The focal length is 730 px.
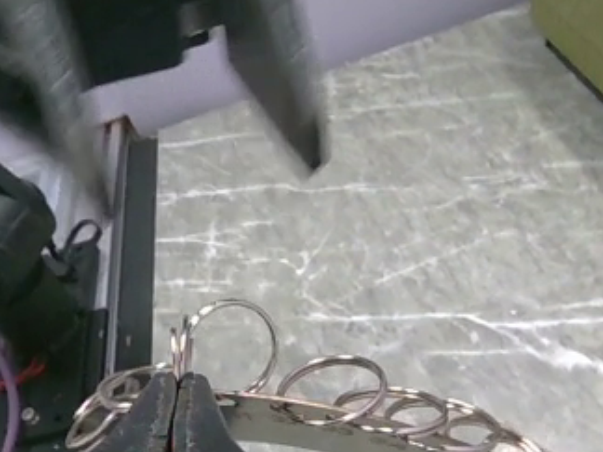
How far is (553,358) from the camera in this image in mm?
437

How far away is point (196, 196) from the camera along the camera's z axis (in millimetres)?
651

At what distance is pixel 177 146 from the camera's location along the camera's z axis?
721 mm

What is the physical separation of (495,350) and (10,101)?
1.132ft

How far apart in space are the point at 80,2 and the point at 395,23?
0.590 meters

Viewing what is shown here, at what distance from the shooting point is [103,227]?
0.654 metres

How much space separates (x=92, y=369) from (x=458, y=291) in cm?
26.6

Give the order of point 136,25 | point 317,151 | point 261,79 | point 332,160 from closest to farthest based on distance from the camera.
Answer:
point 317,151 → point 261,79 → point 136,25 → point 332,160

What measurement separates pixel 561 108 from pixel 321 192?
0.191 meters

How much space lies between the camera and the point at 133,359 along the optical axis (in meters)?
0.526

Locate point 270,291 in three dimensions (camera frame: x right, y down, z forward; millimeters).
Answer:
(-23, 48, 538)

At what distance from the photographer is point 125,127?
78.0 cm

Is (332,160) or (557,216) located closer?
(557,216)

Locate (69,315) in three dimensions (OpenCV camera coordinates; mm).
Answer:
(-177, 68, 541)

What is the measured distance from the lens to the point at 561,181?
54.1 cm

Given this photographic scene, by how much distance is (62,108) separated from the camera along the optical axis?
14.8 centimetres

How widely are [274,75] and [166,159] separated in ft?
1.819

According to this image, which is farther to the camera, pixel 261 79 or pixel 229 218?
pixel 229 218

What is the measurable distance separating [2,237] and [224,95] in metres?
0.349

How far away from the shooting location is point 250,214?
0.610 m

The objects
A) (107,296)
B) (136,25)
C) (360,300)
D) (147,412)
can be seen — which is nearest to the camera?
(147,412)

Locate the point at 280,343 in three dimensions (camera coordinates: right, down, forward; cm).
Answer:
(-1.5, 8.0, 50.0)
